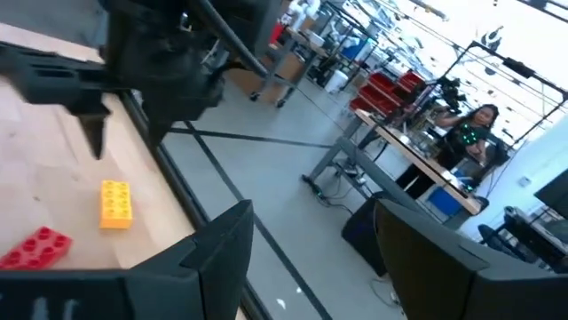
In this photo, of point column 121, row 188 and point column 99, row 289, the one closer to the camera is point column 99, row 289.
Straight-line distance, the person near column 470, row 124 to point column 99, row 289: 2.91 m.
The person near column 470, row 124 has a depth from the camera of 2.43 m.
The camera sees point column 445, row 159 at a depth of 2.53 m.
The distance of point column 4, row 68 from point column 121, row 188 is about 0.21 m.
Point column 4, row 68 and point column 270, row 131 differ in depth, and the closer of them is point column 4, row 68.
